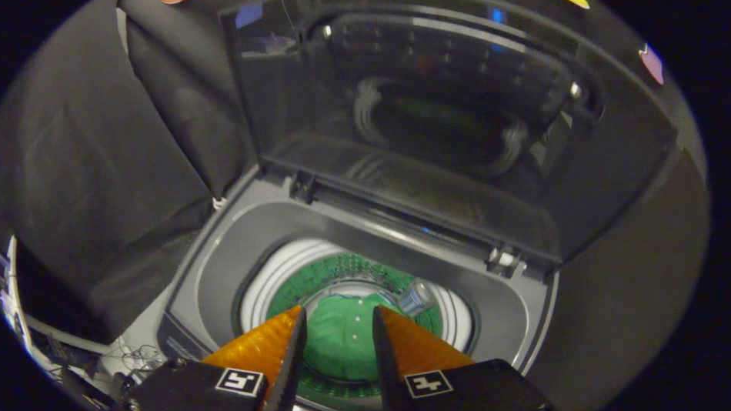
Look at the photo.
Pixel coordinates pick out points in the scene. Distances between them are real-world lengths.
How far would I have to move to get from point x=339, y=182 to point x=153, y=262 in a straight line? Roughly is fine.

Approximately 49 inches.

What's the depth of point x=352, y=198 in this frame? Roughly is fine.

Approximately 10 inches.

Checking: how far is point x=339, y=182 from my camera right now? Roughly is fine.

Approximately 10 inches.

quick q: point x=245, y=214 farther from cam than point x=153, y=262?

No.

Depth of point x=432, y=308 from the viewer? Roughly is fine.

Approximately 10 inches.

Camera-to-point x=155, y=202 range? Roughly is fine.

Approximately 29 inches.

